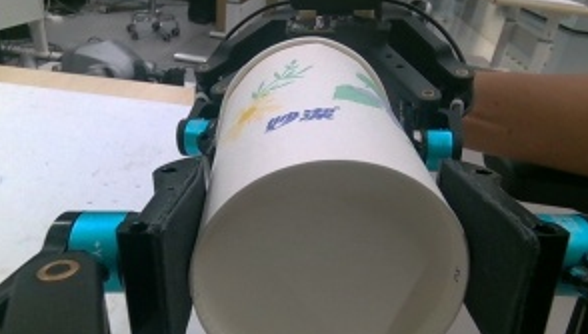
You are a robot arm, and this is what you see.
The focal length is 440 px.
From the look of it, point (183, 141) is 17.2 cm from the camera.
The distance between the lens and point (143, 329) is 7.5 cm.
Measured from the camera, point (117, 31) is 326.1 cm away.
The camera depth at point (377, 37) is 20.2 cm.
From the camera's viewpoint, the farther of point (131, 195) and point (299, 25) is point (131, 195).
The image puts point (351, 141) at a depth of 7.8 cm.
